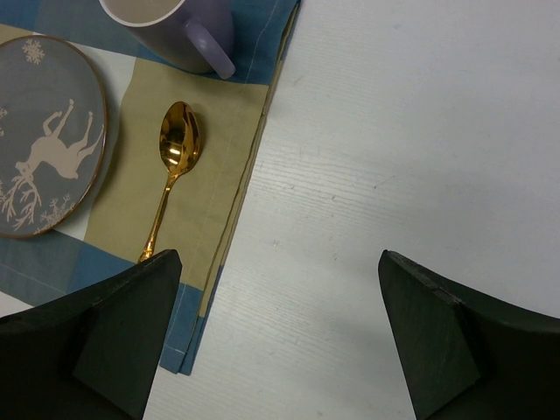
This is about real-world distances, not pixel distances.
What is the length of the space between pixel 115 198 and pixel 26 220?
0.099 m

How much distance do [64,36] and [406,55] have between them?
1.146 ft

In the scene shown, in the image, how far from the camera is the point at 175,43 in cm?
25.6

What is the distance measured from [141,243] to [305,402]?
0.206m

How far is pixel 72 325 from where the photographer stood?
0.074m

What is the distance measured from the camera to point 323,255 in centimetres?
29.3

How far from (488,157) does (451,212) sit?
52 millimetres

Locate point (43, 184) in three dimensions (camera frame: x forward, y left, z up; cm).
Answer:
(35.4, 24.2, 2.5)

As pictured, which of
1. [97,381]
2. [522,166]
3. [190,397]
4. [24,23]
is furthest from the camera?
[24,23]

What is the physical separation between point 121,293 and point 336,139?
238 millimetres

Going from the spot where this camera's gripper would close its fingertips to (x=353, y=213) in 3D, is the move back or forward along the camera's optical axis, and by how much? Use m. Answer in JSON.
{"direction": "forward", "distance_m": 0.141}

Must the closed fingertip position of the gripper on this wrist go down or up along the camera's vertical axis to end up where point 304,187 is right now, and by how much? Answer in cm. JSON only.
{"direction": "up", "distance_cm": 3.9}

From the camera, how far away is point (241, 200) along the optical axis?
0.312 metres

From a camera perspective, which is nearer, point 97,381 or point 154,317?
point 97,381

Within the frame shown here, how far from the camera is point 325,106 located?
30.2cm

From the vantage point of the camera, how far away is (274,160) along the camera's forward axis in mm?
309

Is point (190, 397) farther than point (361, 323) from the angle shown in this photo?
Yes

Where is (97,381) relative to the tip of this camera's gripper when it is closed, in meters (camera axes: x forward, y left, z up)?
(-0.065, 0.044, -0.022)

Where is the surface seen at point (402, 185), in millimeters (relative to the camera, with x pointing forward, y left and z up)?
(283, -103, 19)

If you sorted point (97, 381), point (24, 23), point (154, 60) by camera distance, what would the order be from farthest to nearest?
point (24, 23) > point (154, 60) > point (97, 381)

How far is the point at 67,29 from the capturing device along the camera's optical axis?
364mm

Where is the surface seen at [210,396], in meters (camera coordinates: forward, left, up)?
(0.305, 0.059, -0.168)

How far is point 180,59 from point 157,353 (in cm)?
24.4

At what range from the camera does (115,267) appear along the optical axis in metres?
0.335

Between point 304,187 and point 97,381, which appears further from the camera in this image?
point 304,187

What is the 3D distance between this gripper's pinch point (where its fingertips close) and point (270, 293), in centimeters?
16.0

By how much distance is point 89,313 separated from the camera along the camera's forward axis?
81 mm
